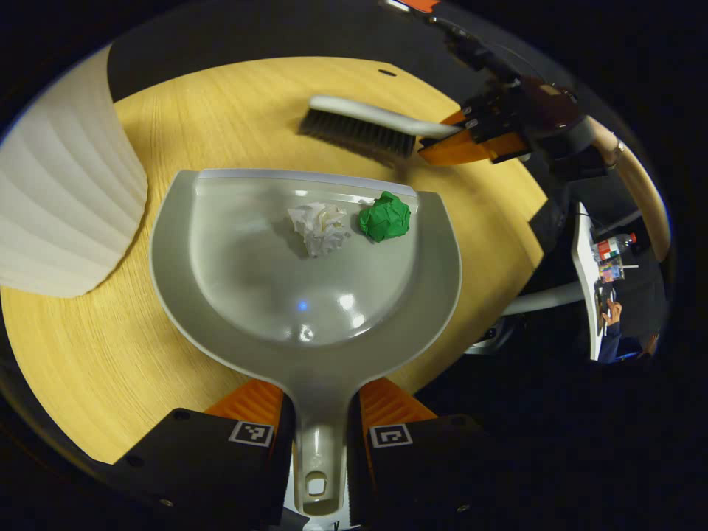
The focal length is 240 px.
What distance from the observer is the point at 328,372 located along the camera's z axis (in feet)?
0.38

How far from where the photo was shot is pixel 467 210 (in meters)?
0.28

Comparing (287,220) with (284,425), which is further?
(287,220)

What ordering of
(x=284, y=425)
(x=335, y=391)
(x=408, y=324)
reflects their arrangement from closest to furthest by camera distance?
1. (x=284, y=425)
2. (x=335, y=391)
3. (x=408, y=324)

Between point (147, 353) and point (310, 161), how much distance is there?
0.27 metres

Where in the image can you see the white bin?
(53,206)

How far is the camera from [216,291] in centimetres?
13.6

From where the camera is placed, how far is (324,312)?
0.509ft

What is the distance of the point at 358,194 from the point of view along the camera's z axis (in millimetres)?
172

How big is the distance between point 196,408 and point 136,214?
20.3 cm

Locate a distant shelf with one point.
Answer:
(588,280)

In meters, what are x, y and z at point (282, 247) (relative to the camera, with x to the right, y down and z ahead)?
(-0.050, -0.015, 0.158)

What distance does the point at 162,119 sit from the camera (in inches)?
6.98

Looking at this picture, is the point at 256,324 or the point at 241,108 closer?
the point at 256,324

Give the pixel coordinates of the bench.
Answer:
[91, 354]

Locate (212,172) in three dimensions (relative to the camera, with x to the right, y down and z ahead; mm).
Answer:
(-104, -82, 139)

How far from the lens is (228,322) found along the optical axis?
13.3 centimetres

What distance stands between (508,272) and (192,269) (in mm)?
362

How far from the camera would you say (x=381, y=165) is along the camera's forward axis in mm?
252

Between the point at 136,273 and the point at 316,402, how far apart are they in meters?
0.19

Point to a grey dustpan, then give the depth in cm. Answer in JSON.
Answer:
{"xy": [304, 295], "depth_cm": 15.5}
